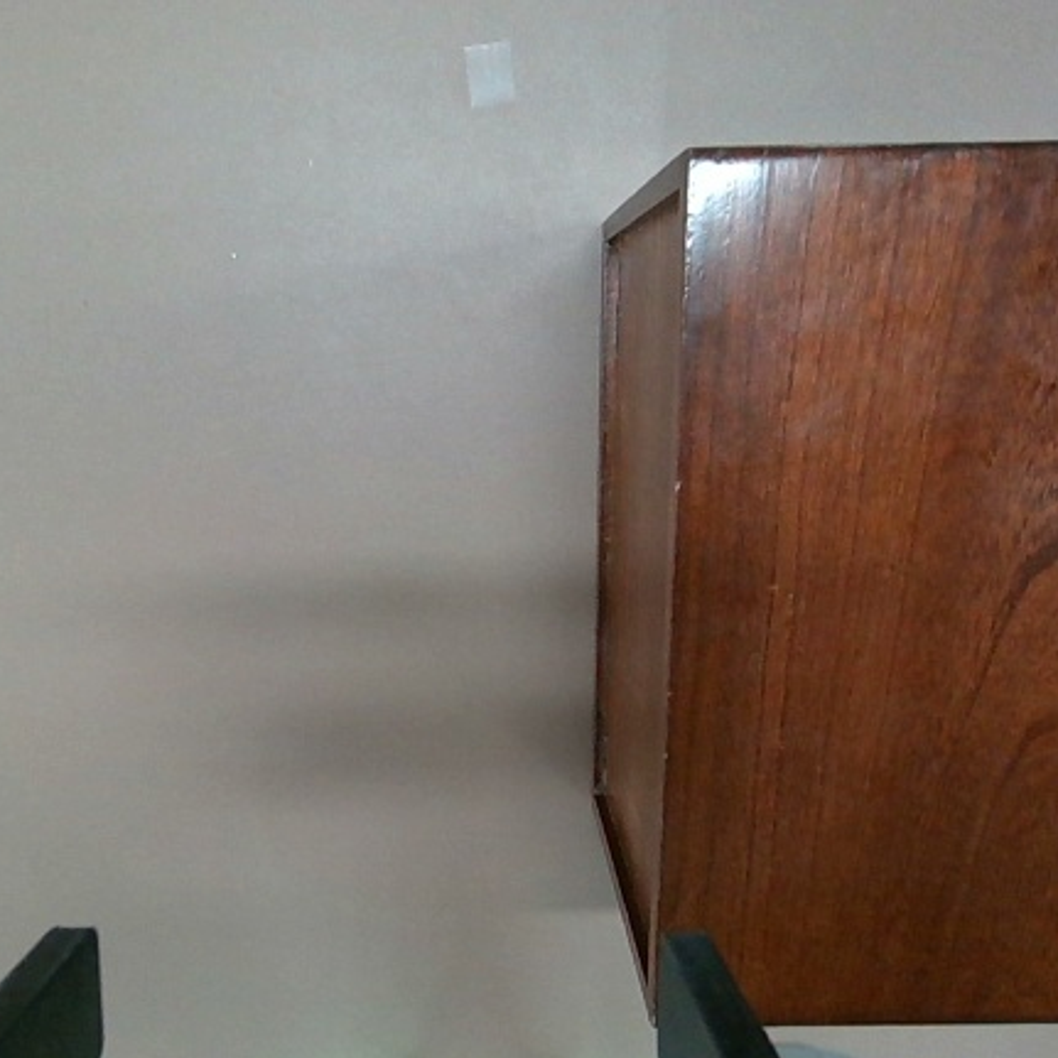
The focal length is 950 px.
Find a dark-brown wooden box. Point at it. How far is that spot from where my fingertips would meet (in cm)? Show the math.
Where the fingertips would meet: at (379, 959), depth ~ 16.4 cm
Dark-brown wooden box: at (909, 656), depth ~ 35.7 cm
Ahead = object depth - fingertip depth = 35.7 - 16.4 = 19.3 cm
Right of the fingertips ~ 18.8 cm
Down from the fingertips ~ -4.1 cm
Total distance = sqrt(ahead**2 + right**2 + down**2) = sqrt(19.3**2 + 18.8**2 + (-4.1)**2) = 27.3 cm
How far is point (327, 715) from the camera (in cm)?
59.4
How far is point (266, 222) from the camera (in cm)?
52.0
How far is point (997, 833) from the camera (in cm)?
37.6
